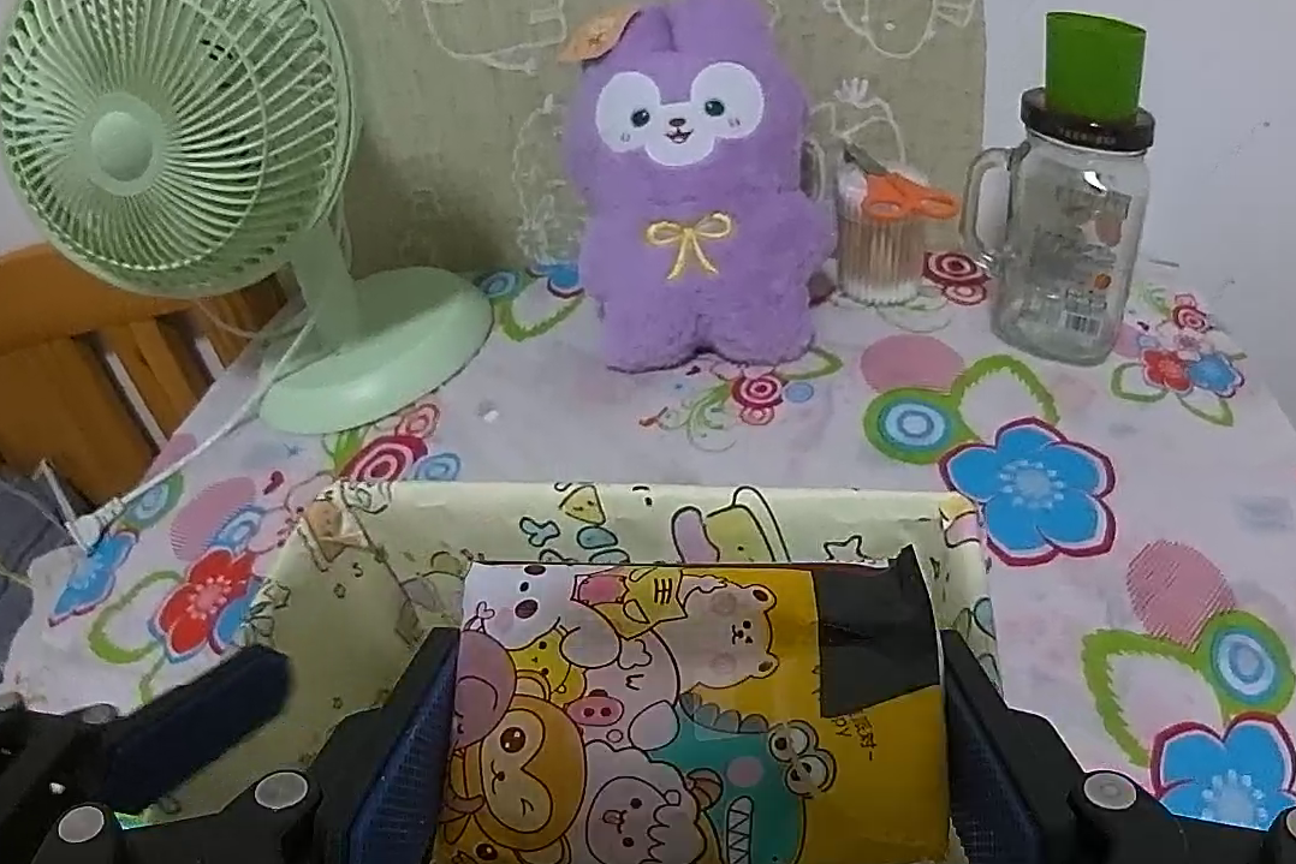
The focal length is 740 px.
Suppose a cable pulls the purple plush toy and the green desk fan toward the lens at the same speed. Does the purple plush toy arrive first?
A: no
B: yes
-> A
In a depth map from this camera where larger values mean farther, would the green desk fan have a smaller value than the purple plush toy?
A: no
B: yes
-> B
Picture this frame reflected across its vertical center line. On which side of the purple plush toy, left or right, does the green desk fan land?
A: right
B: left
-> A
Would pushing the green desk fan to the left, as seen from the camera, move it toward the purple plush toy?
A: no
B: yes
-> A
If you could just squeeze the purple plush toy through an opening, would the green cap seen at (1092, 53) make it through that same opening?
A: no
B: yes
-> B
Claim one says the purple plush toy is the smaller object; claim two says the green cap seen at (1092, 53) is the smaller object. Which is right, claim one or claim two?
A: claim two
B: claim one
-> A
